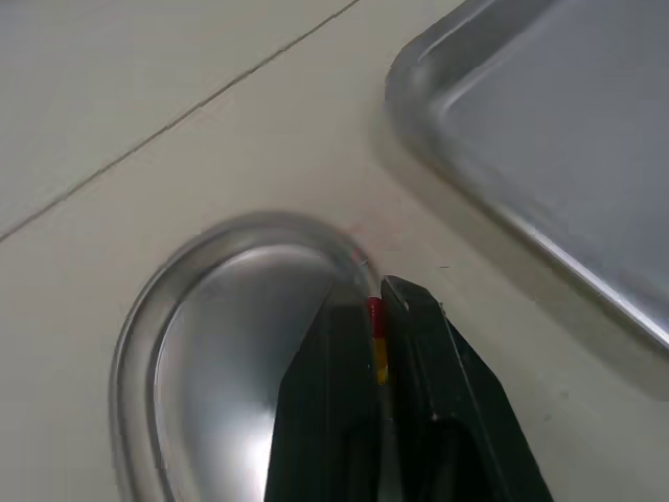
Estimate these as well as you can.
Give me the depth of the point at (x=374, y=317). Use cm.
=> 8.6 cm
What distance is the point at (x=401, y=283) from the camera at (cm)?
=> 8.7 cm
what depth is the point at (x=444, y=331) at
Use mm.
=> 71 mm
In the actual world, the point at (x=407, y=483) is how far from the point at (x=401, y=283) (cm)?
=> 3.7 cm
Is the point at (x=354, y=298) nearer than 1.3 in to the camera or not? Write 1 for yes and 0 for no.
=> 0
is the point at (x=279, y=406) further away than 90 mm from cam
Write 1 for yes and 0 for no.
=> 0
